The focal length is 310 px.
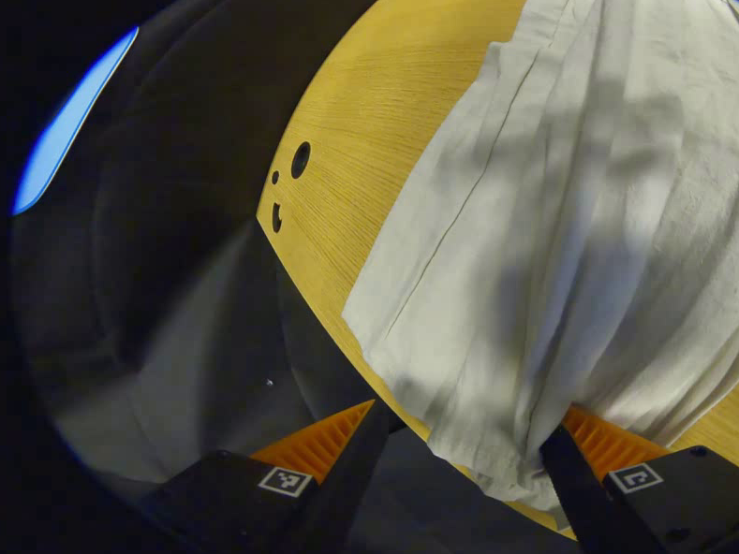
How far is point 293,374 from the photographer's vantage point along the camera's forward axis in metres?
0.424

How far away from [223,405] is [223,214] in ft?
1.063

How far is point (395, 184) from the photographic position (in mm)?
221

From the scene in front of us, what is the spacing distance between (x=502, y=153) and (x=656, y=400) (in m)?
0.156

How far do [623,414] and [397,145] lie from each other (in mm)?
252

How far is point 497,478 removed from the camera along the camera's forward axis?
11.1 centimetres

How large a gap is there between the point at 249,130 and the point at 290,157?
0.092 m

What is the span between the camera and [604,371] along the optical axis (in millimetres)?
90

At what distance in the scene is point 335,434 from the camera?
0.107 m

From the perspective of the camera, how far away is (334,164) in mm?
290

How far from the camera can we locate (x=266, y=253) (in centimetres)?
47.1

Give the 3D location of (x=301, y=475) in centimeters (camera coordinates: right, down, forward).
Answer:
(-2.6, 6.6, 7.1)

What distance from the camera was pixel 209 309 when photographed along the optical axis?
1.361 feet

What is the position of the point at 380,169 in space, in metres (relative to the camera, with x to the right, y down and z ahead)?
(0.005, -0.100, 0.235)

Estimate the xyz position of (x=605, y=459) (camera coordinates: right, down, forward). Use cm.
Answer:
(7.0, 7.0, 5.7)

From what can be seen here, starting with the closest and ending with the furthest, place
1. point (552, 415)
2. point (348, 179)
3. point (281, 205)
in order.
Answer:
point (552, 415), point (348, 179), point (281, 205)

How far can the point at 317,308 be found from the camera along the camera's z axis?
302mm

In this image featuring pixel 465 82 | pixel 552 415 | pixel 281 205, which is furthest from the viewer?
pixel 281 205

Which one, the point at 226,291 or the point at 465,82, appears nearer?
the point at 465,82

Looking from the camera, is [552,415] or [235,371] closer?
[552,415]

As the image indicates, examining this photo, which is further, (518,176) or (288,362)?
(288,362)

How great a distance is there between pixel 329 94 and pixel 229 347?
42.0 centimetres

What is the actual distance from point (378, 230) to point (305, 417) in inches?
13.47
